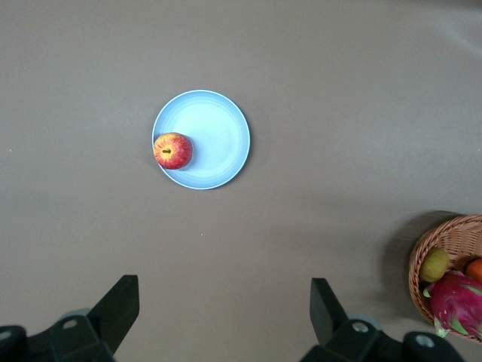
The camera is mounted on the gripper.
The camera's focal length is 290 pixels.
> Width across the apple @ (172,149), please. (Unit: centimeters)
My estimate is 7.3 centimeters.
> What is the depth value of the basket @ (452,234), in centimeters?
Estimated at 58.3 centimeters.
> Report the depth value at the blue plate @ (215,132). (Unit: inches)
Its depth is about 23.7 inches.
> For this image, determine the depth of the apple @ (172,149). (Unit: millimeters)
Around 558 millimeters.
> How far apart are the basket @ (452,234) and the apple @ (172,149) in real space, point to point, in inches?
Roughly 23.0 inches.
